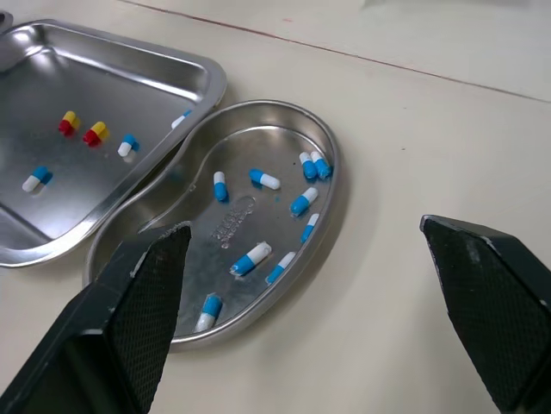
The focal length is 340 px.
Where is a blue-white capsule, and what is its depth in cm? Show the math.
Pixel: (299, 206)
Edges: (291, 213), (316, 188)
Apparent size = sqrt((316 - 291)**2 + (213 - 188)**2) = 35 px
Physical size ~ 2.3 cm
Distance from the camera = focal length * physical size / apparent size = 340 * 2.3 / 35 = 22.3 cm
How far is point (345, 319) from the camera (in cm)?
16.6
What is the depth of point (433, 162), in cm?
21.2
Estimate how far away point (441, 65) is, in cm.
26.6
